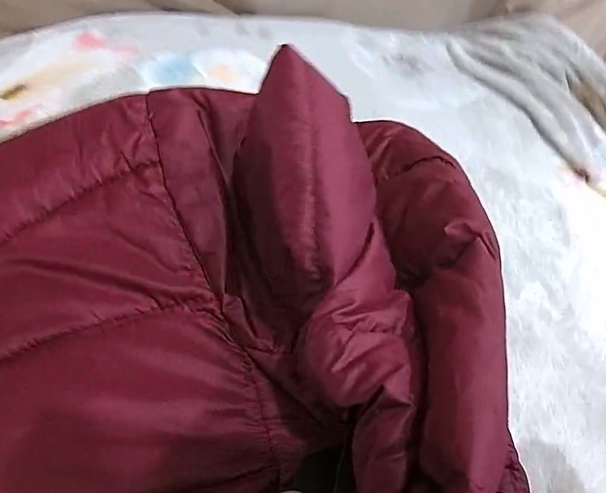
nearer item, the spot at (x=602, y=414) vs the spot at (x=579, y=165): the spot at (x=602, y=414)
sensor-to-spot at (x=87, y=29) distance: 0.413 m
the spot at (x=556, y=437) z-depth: 0.237 m
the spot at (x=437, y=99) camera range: 0.465 m
